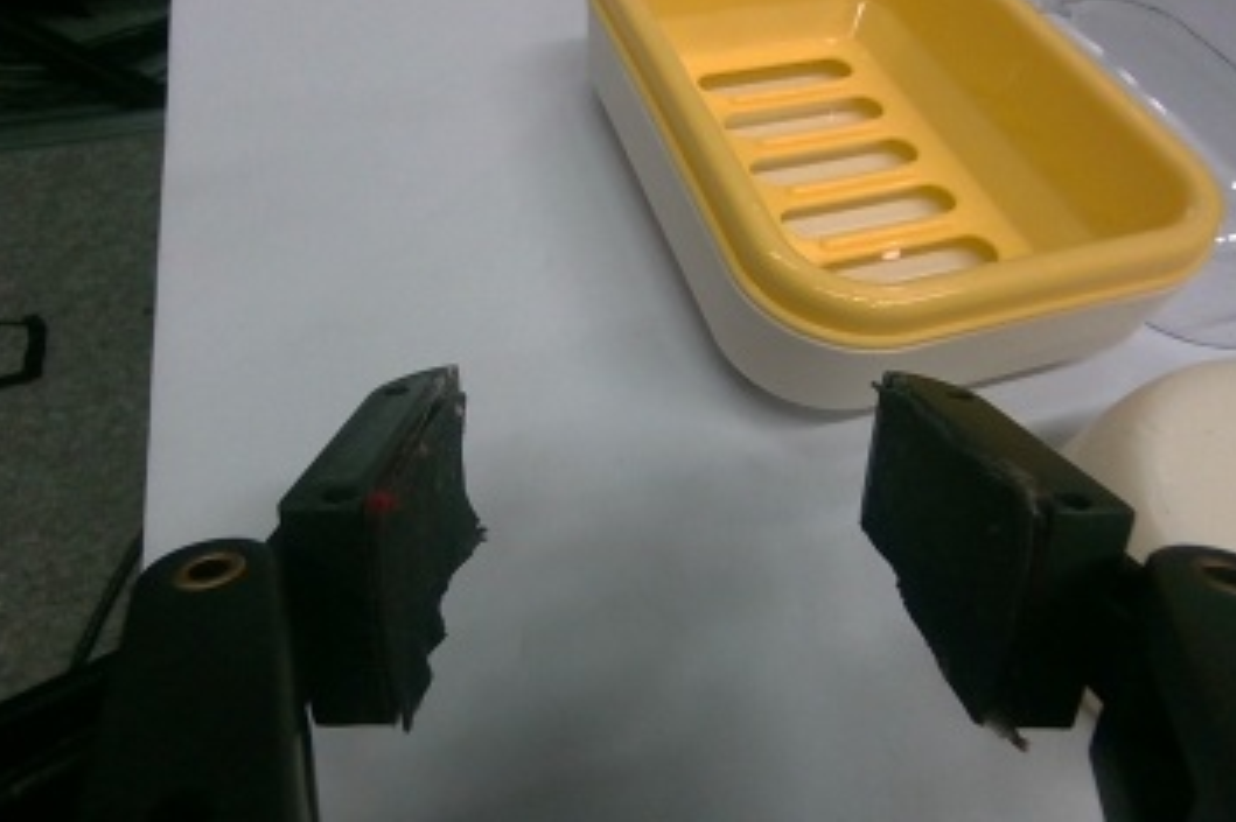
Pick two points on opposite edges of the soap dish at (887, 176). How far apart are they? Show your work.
Actual span: about 10.7 cm
Opposite edges: (646, 197), (1220, 197)
Span in pixels = 1220 - 646 = 574 px
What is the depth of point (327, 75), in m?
0.21
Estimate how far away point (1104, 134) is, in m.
0.15
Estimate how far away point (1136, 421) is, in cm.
11.4
